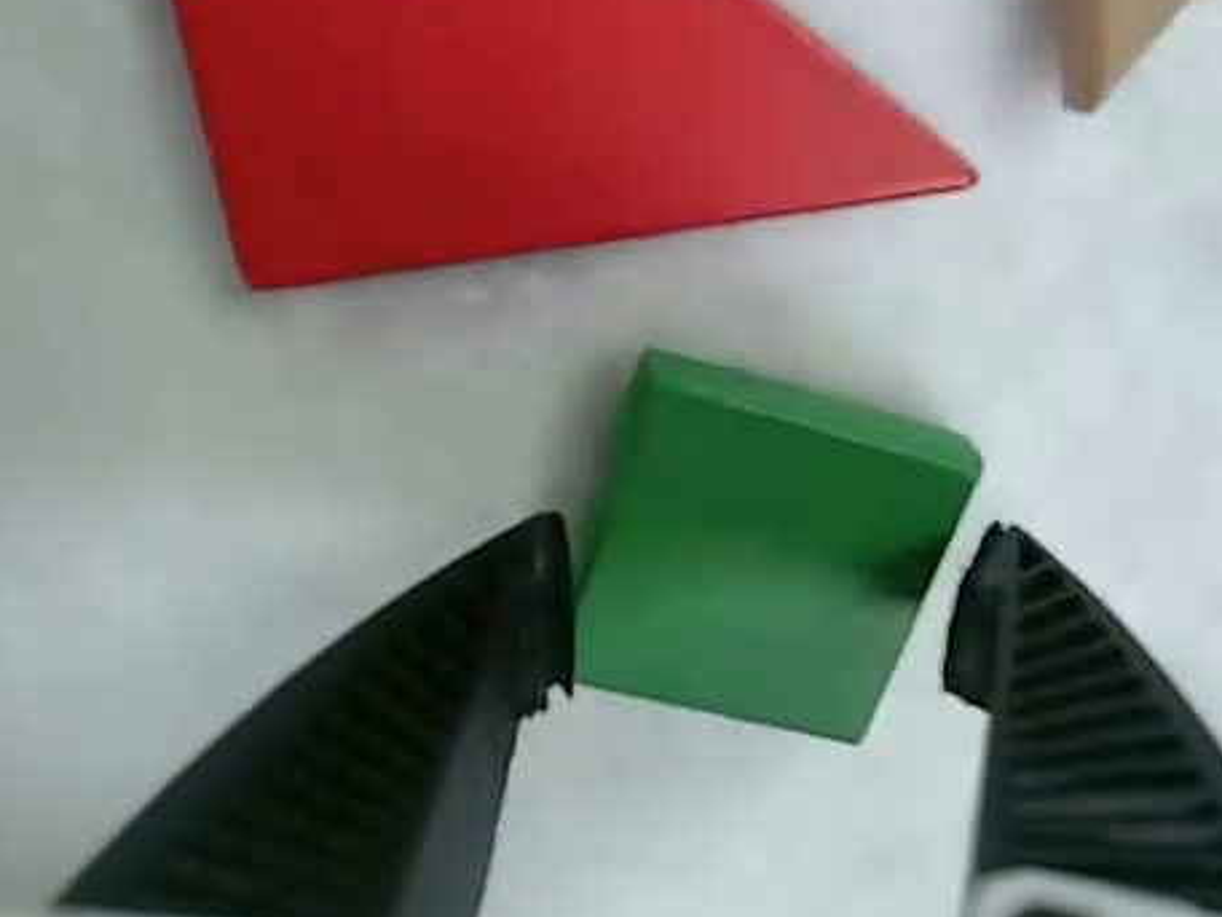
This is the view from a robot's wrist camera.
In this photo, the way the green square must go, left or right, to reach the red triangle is left.
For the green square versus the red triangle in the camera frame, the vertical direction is down.
